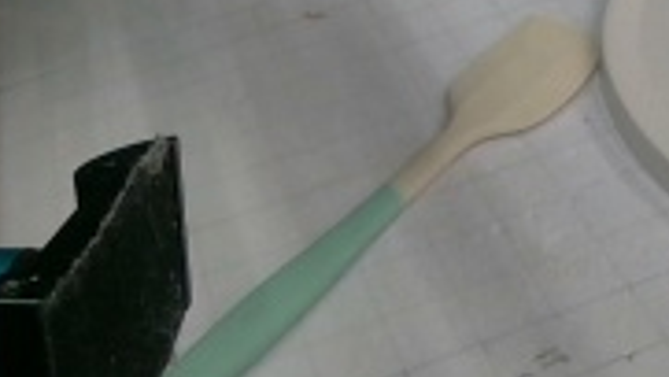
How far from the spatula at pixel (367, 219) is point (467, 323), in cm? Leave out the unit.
4.8

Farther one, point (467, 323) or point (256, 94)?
point (256, 94)

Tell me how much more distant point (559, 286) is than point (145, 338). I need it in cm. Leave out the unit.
14.5

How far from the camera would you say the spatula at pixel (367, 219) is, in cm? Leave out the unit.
26.1

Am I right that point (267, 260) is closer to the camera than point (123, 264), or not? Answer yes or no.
no

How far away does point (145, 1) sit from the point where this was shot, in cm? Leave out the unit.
38.3

